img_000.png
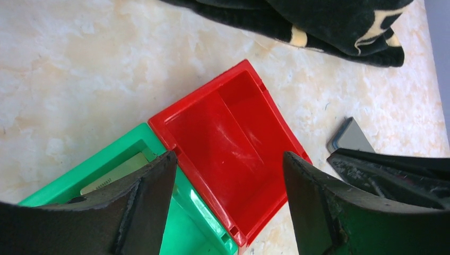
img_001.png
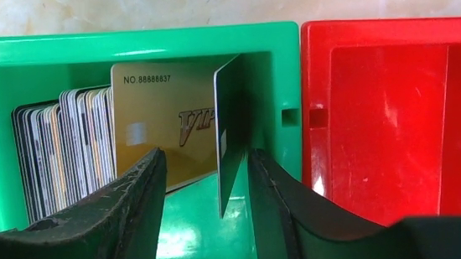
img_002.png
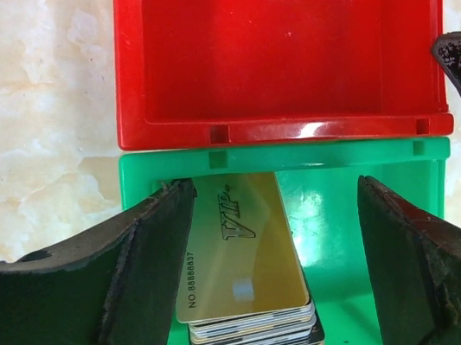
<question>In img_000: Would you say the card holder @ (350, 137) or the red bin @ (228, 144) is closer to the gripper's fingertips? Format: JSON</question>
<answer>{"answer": "red bin"}</answer>
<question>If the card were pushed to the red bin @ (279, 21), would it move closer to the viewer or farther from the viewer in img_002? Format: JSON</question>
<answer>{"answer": "farther"}</answer>
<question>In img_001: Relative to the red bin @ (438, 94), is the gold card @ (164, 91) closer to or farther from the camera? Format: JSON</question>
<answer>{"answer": "closer"}</answer>
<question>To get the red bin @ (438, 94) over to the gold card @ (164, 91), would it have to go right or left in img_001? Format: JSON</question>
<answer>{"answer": "left"}</answer>
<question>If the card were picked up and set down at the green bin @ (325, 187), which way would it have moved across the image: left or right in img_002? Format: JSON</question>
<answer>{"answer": "right"}</answer>
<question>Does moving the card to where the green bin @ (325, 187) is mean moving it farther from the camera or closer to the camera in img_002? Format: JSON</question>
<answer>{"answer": "farther"}</answer>
